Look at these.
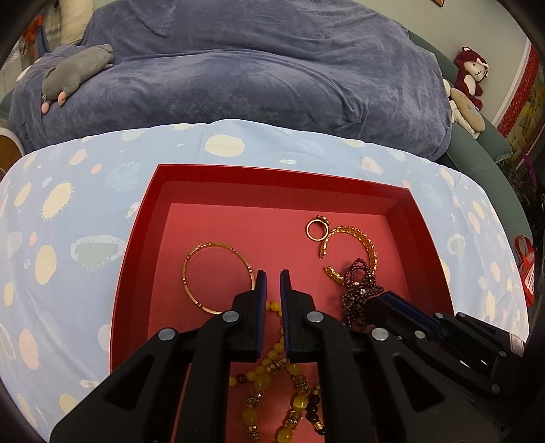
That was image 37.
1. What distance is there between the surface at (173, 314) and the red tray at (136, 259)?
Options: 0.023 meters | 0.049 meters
0.049 meters
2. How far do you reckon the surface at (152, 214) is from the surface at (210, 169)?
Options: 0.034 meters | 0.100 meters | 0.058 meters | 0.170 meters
0.058 meters
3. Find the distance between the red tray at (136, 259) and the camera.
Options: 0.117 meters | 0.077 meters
0.117 meters
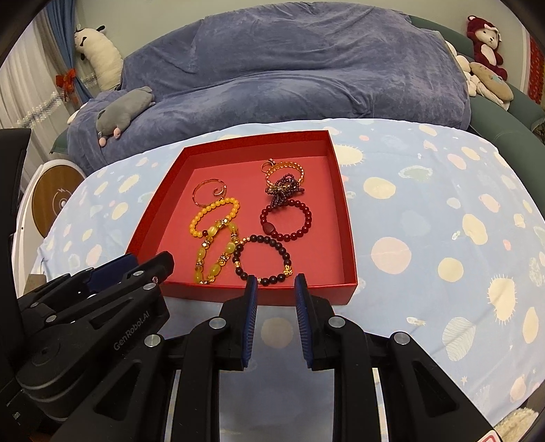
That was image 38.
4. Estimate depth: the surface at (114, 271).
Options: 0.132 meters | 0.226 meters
0.132 meters
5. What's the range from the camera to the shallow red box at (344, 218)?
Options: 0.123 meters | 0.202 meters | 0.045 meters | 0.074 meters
0.202 meters
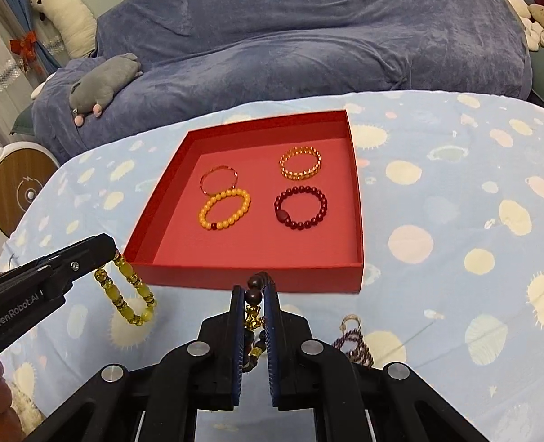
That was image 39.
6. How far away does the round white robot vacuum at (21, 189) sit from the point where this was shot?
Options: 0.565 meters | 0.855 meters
0.855 meters
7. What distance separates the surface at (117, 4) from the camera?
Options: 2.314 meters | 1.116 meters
1.116 meters
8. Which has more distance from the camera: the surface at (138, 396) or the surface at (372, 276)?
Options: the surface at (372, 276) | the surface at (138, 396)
the surface at (372, 276)
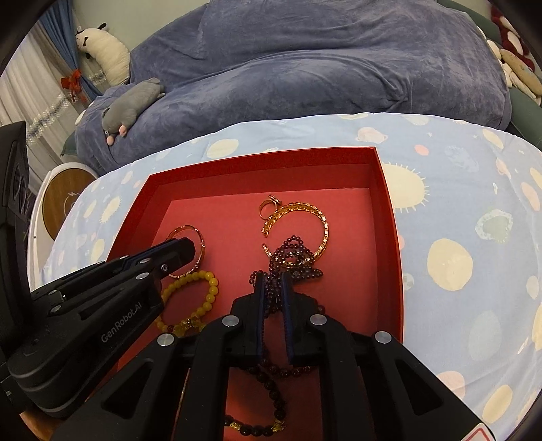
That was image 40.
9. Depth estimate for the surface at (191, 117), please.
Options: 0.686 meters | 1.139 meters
0.686 meters
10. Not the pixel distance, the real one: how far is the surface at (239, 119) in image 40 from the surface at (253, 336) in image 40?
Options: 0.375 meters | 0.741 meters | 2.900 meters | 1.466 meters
0.741 meters
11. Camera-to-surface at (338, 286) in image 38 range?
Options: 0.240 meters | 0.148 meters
0.148 meters
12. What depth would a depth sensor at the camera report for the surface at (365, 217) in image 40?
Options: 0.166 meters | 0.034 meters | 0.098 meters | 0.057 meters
0.166 meters
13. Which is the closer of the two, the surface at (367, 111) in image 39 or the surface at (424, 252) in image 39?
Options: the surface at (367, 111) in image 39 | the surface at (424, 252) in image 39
the surface at (424, 252) in image 39
